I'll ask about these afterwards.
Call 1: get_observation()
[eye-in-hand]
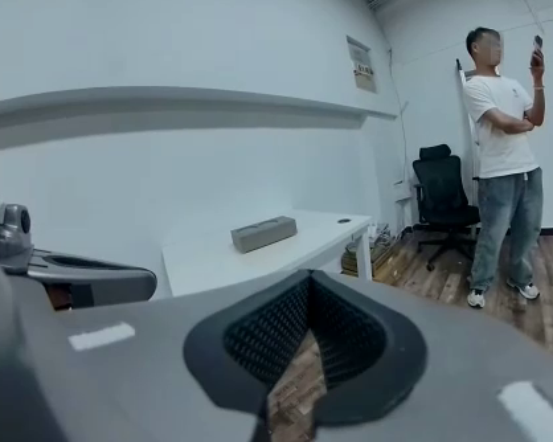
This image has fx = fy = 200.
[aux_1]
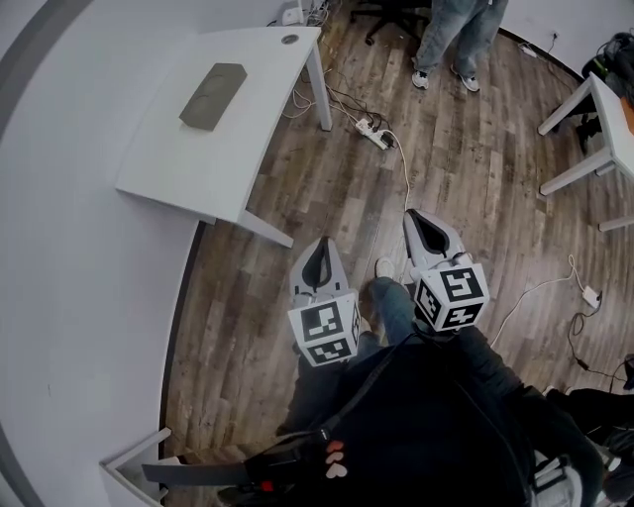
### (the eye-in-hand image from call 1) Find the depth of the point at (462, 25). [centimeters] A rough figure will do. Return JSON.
{"value_cm": 88}

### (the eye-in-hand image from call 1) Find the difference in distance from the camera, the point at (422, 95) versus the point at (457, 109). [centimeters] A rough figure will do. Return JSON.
{"value_cm": 24}

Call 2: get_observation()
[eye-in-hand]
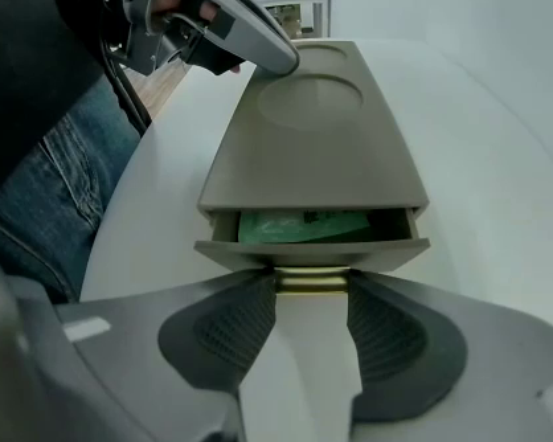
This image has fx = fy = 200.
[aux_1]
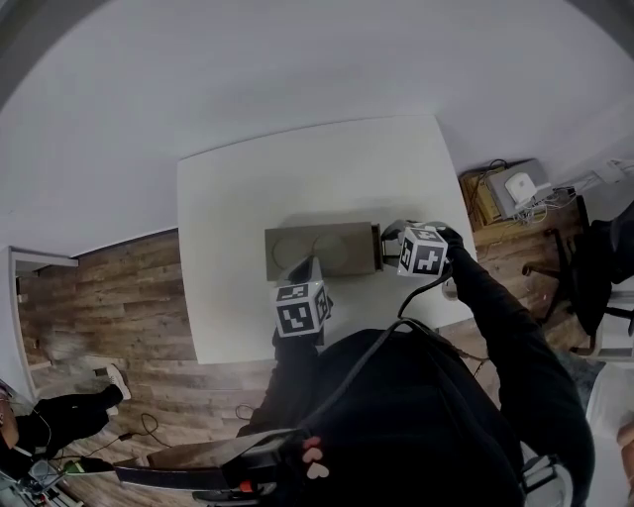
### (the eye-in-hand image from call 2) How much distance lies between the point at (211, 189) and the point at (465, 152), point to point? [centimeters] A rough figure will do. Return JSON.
{"value_cm": 25}

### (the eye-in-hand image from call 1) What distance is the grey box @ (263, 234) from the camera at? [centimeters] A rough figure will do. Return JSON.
{"value_cm": 81}

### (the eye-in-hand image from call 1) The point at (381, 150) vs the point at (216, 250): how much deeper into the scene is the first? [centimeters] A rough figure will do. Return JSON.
{"value_cm": 96}

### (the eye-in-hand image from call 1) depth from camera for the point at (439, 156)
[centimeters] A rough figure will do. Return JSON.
{"value_cm": 166}

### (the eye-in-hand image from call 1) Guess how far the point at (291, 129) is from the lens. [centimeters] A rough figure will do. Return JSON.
{"value_cm": 133}

